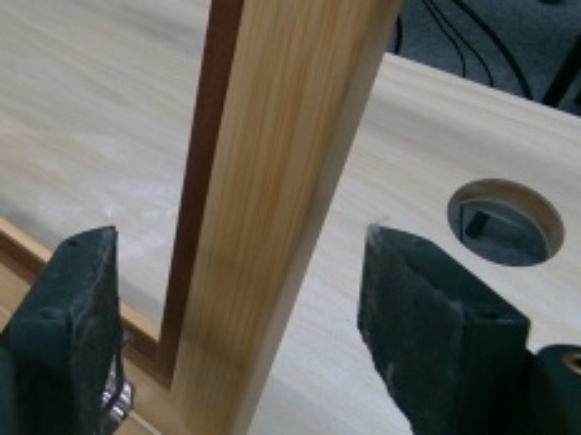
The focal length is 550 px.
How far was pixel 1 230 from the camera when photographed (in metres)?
0.149

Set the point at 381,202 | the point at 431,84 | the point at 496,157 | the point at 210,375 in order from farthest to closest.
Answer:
the point at 431,84 > the point at 496,157 > the point at 381,202 > the point at 210,375

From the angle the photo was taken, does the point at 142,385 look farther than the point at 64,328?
Yes

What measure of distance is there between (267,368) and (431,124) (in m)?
0.224

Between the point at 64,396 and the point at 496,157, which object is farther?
the point at 496,157

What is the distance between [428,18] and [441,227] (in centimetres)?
127.3

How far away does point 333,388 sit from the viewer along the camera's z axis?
221 mm

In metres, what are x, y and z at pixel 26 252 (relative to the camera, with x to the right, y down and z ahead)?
(-0.074, 0.010, 0.144)

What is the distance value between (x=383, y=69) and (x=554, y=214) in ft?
0.404

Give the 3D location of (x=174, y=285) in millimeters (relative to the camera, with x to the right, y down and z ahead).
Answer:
(-24, 14, 110)

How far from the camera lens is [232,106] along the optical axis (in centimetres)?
8.6

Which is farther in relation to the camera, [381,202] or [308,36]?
[381,202]

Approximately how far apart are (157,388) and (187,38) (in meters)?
0.272

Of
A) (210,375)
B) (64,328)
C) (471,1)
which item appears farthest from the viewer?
(471,1)

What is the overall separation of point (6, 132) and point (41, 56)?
2.72 inches

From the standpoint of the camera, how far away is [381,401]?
0.719 ft

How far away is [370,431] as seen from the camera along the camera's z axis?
212 millimetres

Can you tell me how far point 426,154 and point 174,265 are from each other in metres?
0.214

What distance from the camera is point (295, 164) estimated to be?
0.280 ft

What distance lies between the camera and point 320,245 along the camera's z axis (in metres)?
0.260

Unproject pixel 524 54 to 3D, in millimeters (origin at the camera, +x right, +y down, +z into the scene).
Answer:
(513, -366, 1343)

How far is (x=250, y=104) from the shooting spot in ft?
0.277

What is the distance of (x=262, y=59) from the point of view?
81mm
